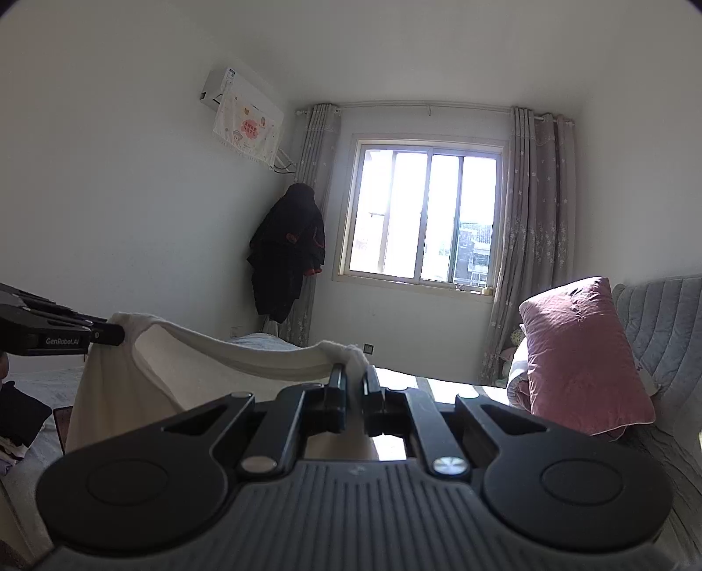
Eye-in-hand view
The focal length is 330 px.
Tell me how far into the scene the spot at (x=542, y=142) sits, measured from the camera. Report lengths in m. Approx. 2.21 metres.
what depth is the spot at (x=424, y=189) at
Report lengths in m. Approx. 2.80 metres.
The spot at (x=204, y=316) or the spot at (x=264, y=207), farther from camera? The spot at (x=264, y=207).
The spot at (x=409, y=96) — depth? Report lengths in m. Approx. 2.54 metres.
